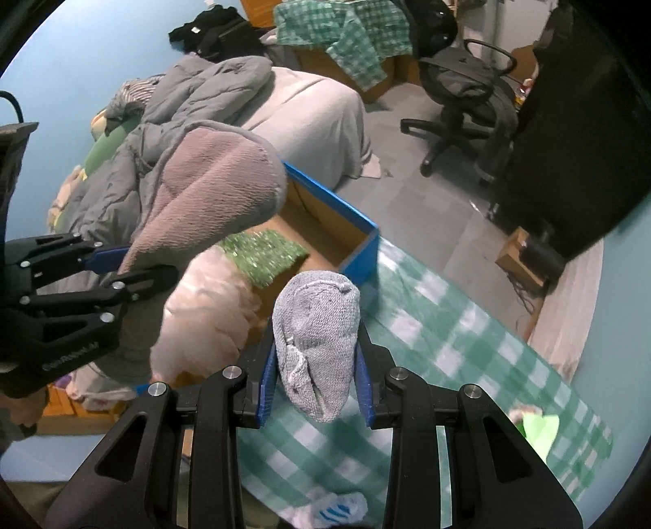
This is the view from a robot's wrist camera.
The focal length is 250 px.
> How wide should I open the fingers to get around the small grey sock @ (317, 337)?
3.1 cm
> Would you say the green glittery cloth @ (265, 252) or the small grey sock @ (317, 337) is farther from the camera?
The green glittery cloth
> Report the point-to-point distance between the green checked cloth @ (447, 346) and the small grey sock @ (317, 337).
23.6 cm
